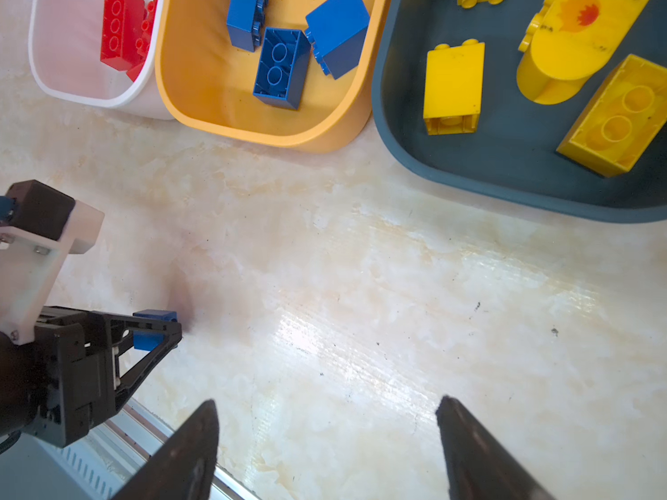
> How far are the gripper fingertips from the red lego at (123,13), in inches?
14.9
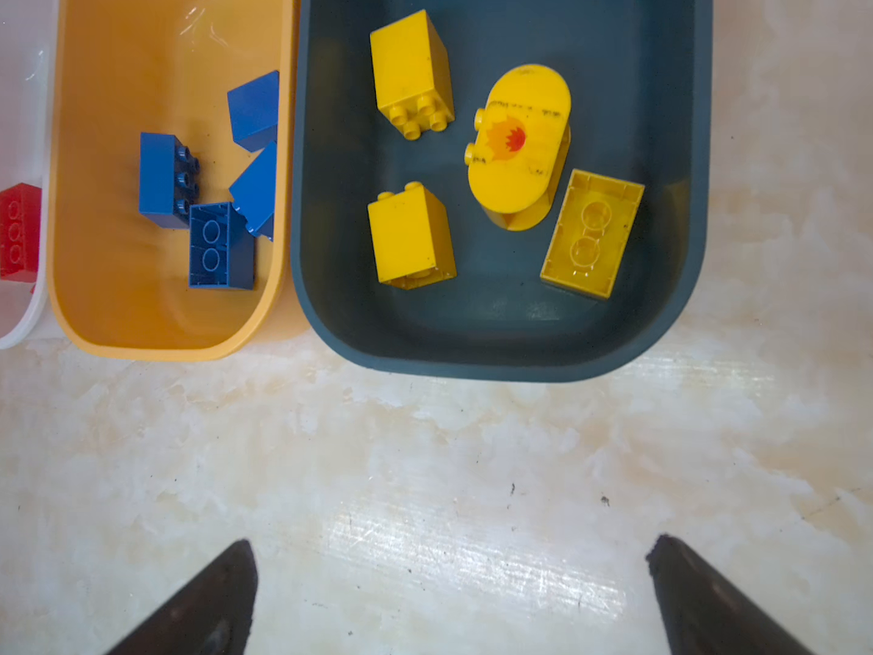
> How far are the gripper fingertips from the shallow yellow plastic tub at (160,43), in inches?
14.3
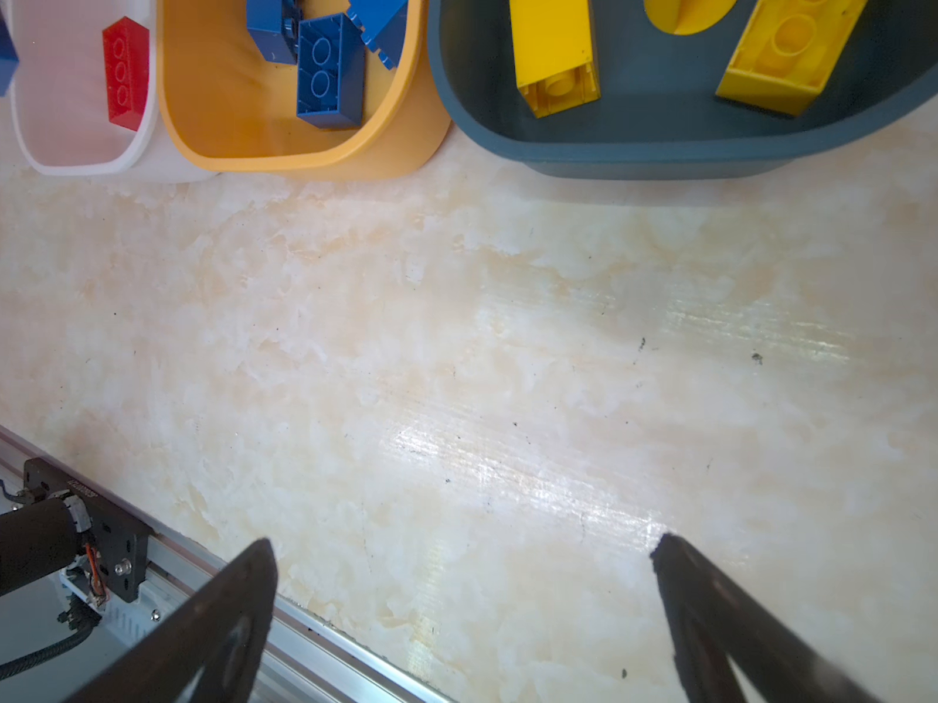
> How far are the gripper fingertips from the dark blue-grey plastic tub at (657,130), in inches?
7.2
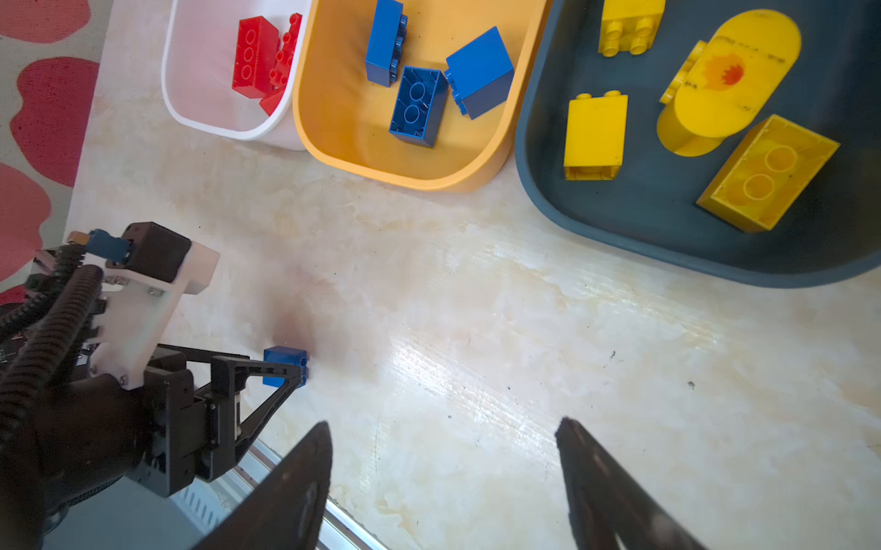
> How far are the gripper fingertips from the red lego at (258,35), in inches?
14.6
